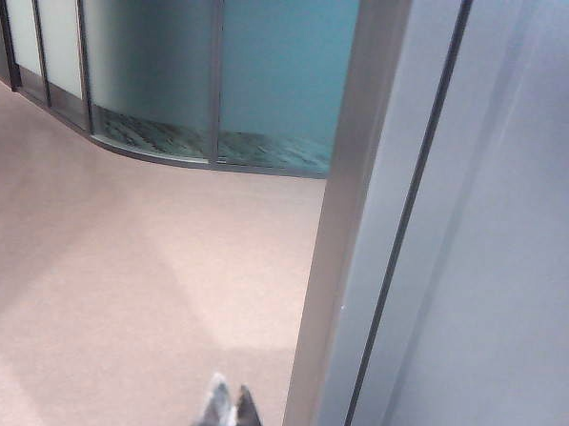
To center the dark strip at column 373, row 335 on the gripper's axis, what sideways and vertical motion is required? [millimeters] 77 mm to the right, 127 mm down
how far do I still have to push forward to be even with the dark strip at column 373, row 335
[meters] approximately 0.160 m
